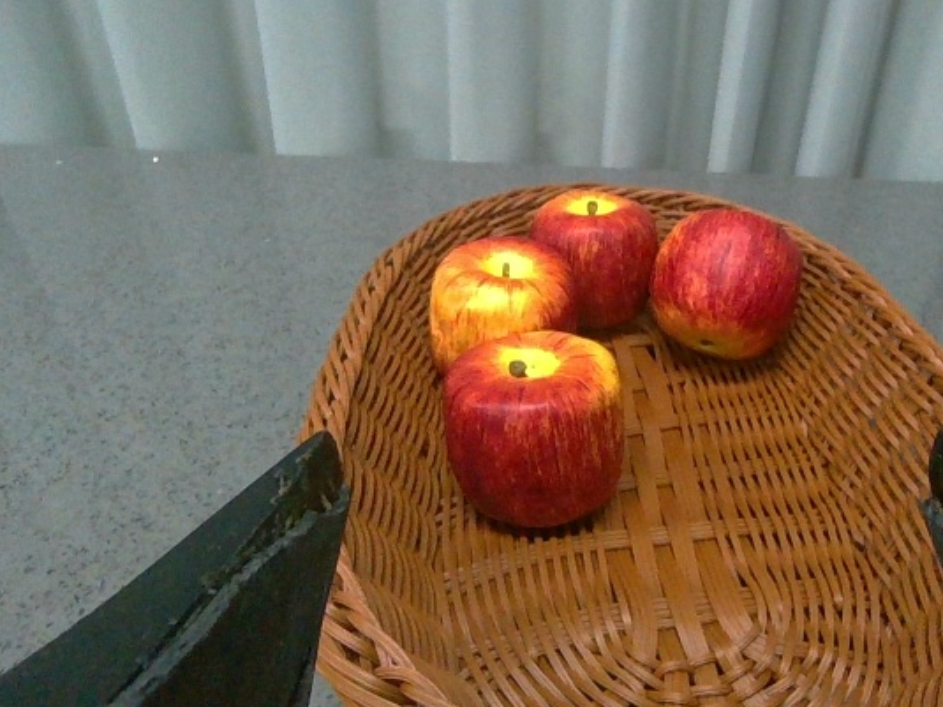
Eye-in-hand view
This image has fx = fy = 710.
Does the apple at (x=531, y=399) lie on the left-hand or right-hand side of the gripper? left
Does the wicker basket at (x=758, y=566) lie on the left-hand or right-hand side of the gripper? right
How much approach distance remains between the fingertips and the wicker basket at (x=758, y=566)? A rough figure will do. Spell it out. ninety-two millimetres
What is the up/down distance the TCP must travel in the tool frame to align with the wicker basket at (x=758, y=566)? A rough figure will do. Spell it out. down by one hundred forty-one millimetres
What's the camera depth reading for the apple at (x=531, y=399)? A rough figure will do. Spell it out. two hundred thirty-six millimetres
